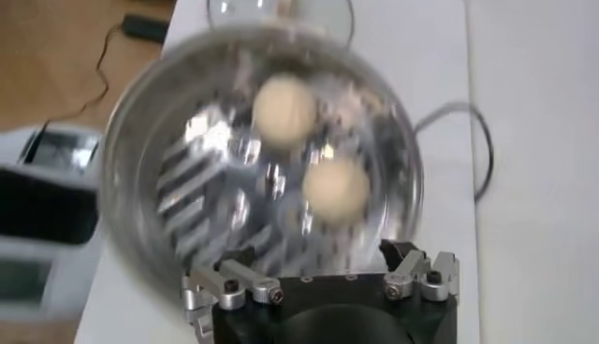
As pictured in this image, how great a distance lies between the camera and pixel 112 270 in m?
0.429

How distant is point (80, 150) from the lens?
0.974 meters

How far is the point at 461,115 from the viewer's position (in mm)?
602

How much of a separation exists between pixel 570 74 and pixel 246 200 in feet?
1.976

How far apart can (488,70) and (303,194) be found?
0.483 metres

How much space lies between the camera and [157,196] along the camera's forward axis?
32.6cm

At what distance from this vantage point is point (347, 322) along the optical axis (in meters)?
0.127

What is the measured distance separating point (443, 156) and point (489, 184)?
0.090m

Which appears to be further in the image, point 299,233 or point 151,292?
point 299,233

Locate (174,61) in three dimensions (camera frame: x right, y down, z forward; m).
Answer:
(-0.124, -0.113, 0.297)

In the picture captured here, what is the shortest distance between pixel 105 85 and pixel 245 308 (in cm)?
142.6

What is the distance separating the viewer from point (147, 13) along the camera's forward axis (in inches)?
53.95

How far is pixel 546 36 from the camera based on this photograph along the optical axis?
55.0cm

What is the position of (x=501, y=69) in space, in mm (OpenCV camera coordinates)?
(367, -200, 564)

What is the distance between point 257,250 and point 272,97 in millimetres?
164

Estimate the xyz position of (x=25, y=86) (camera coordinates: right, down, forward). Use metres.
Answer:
(-1.082, -0.358, 1.195)

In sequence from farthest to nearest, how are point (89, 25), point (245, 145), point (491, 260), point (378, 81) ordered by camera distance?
point (89, 25)
point (491, 260)
point (245, 145)
point (378, 81)

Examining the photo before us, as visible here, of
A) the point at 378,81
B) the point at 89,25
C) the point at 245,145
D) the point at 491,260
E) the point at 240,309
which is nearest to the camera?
the point at 240,309

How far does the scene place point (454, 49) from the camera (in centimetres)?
63.7

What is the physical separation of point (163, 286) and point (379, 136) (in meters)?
0.261

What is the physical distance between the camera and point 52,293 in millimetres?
832

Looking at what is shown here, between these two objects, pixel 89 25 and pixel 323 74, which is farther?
pixel 89 25

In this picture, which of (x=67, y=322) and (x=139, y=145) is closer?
(x=139, y=145)
